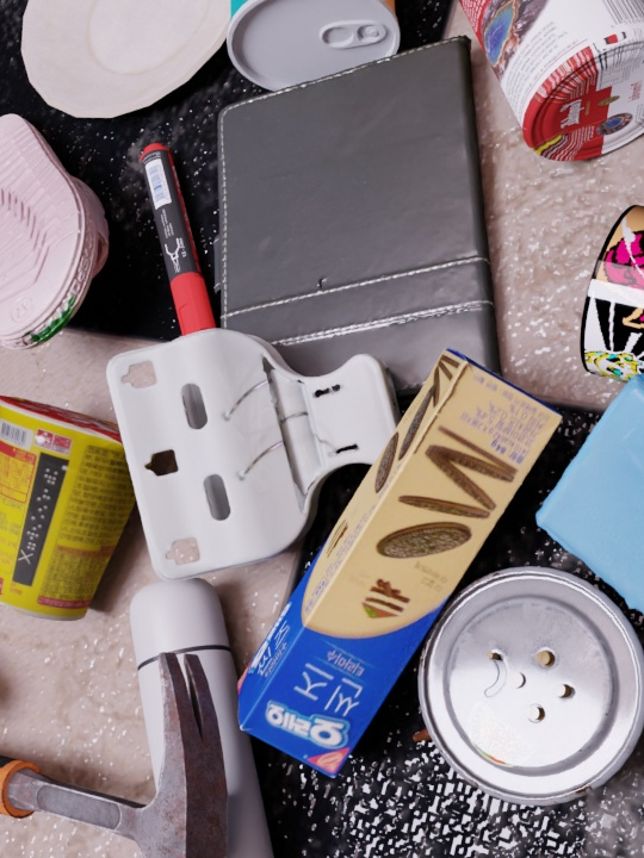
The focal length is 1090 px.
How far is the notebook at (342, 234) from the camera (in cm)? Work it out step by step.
Opposite edges: (407, 50), (407, 390)
Actual size ≈ 19.5 cm
Size in the image = 390 - 50 = 340 px
Depth = focal length × actual size / size in the image = 1090 × 19.5 / 340 = 62.5 cm
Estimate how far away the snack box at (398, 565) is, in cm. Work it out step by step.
Opposite edges: (506, 381), (276, 746)
Actual size ≈ 20.8 cm
Size in the image = √((506 - 276)² + (746 - 381)²) = 431 px
Depth = focal length × actual size / size in the image = 1090 × 20.8 / 431 = 52.6 cm
